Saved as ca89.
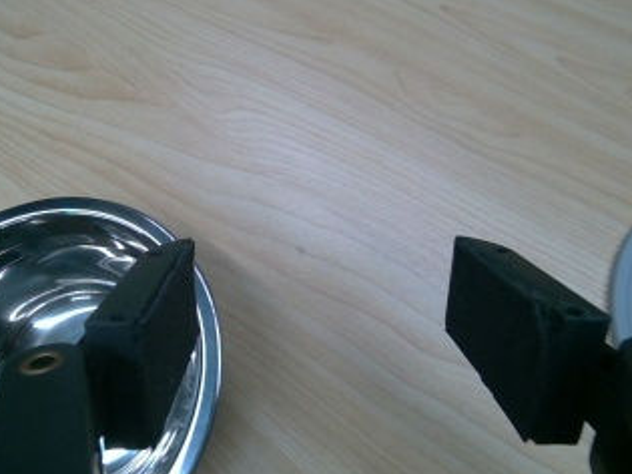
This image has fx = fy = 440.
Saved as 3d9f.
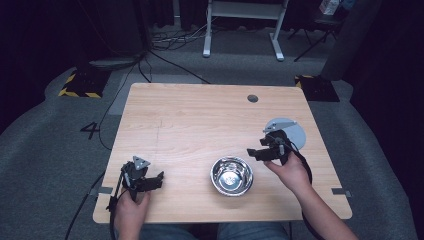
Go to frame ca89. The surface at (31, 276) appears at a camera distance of 177 mm.
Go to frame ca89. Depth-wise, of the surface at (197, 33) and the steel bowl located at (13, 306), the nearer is the steel bowl located at (13, 306).
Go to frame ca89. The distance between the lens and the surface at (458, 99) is 246 mm.
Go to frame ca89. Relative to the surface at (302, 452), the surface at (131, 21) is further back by 99 mm.
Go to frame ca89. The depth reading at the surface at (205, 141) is 235 mm.
